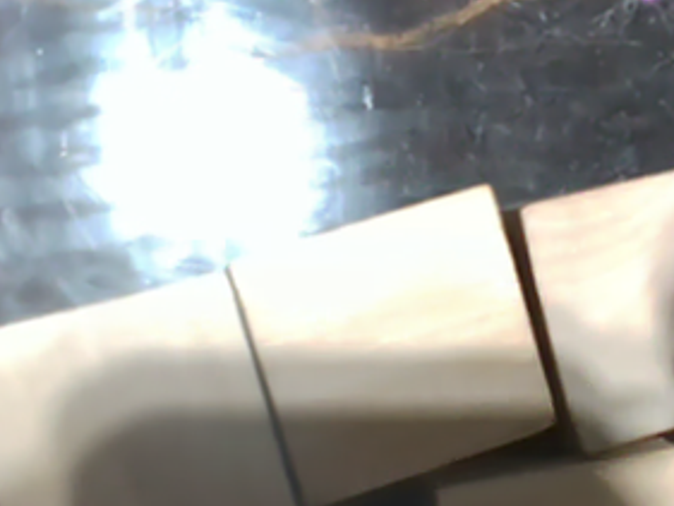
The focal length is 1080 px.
| the tan block near <387, 317> grasp width | 0.049 metres. |
| the tan block near <387, 317> distance to camera | 0.197 metres. |
